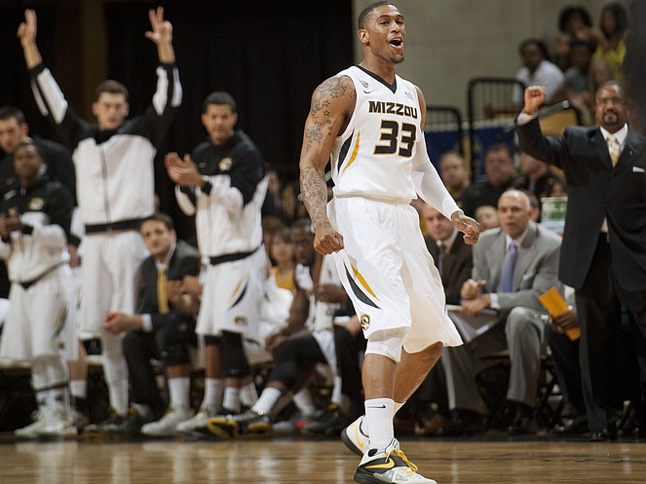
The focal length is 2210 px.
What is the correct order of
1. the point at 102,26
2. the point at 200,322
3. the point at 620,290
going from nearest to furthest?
the point at 620,290
the point at 200,322
the point at 102,26

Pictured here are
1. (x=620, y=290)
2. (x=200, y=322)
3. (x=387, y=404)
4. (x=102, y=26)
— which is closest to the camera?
(x=387, y=404)

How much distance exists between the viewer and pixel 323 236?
8.70 meters

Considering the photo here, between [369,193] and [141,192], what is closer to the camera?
[369,193]

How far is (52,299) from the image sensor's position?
18223 mm

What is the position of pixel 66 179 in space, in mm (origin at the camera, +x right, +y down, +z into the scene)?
(-2290, -557, 19800)

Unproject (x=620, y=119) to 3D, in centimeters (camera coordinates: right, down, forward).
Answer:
(192, -79, 1430)

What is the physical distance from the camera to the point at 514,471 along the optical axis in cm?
1001

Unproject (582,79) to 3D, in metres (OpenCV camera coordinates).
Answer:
(2.94, -1.85, 25.11)

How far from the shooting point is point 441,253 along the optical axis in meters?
16.6

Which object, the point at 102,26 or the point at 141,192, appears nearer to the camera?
the point at 141,192

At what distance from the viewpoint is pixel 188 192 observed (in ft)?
57.8

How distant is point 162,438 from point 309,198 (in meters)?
8.28

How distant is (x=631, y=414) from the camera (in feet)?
48.2

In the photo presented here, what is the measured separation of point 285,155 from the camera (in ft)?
101

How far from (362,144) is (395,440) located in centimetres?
144

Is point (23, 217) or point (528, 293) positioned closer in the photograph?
point (528, 293)

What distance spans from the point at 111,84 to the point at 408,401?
4121mm

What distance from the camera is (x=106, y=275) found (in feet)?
59.4

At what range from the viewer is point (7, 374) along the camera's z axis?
19588 mm

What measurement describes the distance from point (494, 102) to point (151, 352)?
36.4ft

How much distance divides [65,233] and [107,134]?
1112mm

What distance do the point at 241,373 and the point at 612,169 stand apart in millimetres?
4140
